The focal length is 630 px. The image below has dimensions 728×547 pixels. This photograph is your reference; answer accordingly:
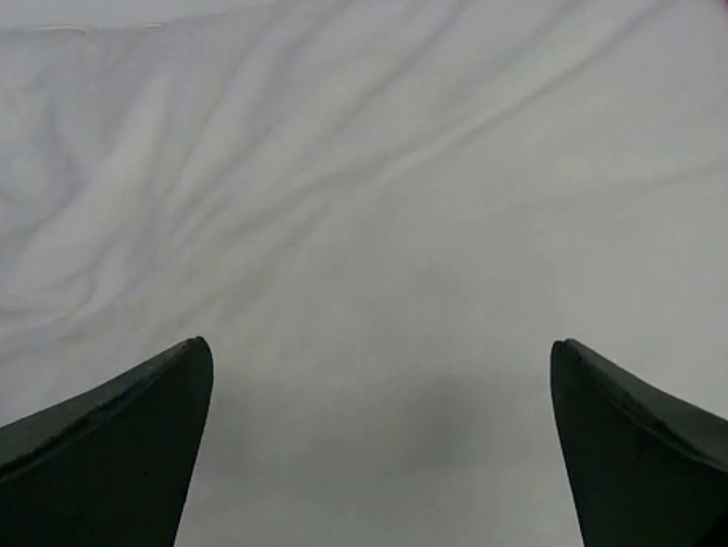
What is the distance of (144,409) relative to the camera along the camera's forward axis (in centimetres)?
11.3

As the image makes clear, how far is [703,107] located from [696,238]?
0.177 ft

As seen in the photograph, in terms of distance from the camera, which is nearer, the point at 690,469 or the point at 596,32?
the point at 690,469

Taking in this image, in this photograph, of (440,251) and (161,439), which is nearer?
(161,439)

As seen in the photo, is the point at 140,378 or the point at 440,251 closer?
the point at 140,378

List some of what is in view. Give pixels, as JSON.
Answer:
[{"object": "white pillow", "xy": [376, 176]}]

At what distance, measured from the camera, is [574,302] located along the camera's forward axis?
0.731ft

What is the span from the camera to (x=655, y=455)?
8.6 centimetres

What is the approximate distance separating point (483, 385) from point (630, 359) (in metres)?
0.056

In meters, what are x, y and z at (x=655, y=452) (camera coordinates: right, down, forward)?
(0.042, 0.025, 0.086)

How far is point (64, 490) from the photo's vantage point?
3.47 inches

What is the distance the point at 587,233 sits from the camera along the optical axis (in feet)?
0.743

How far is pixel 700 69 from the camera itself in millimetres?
243

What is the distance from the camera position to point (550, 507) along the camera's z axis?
21.6 cm

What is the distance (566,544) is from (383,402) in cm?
8.2

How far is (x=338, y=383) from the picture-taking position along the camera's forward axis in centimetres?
21.9

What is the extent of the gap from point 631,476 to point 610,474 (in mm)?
11

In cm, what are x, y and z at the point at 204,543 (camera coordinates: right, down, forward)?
(-5.6, 9.5, 22.4)
